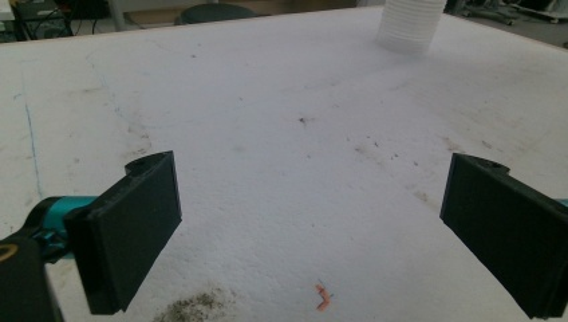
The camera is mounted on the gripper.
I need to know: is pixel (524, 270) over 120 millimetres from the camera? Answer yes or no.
no
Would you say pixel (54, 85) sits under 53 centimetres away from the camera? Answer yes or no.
yes
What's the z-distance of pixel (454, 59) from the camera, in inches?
About 15.1 inches from the camera.
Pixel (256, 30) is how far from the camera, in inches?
Estimated at 15.6 inches.
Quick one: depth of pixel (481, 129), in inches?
Pixel (481, 129) sits about 9.8 inches away.
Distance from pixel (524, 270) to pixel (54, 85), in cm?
Best guess: 31.2 centimetres.
